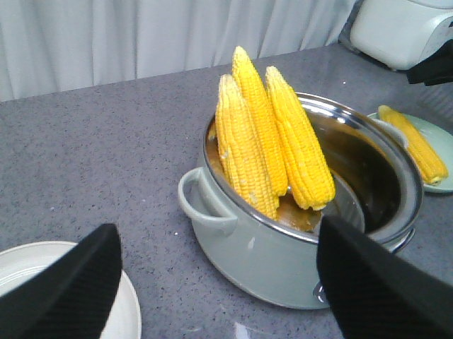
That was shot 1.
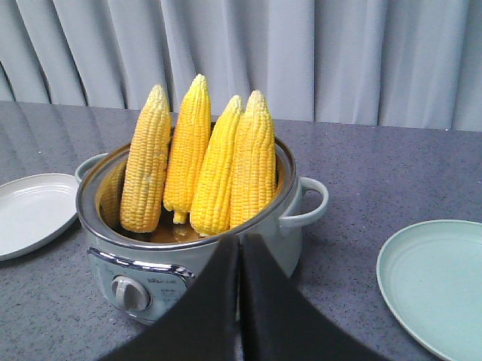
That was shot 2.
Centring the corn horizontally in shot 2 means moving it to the right.
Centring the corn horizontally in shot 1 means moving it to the left.
